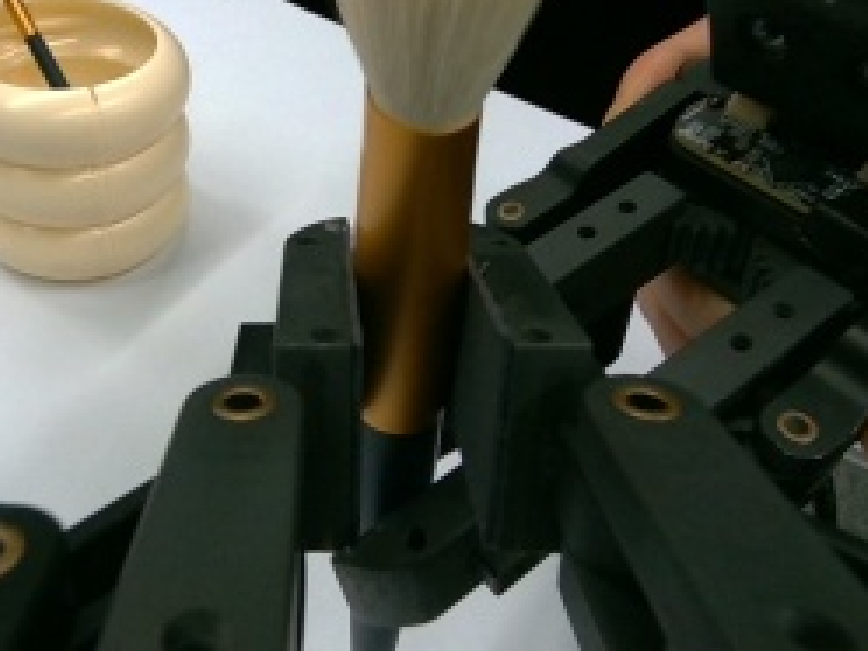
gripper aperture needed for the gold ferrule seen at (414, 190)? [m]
0.013 m
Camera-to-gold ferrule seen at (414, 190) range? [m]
0.084 m
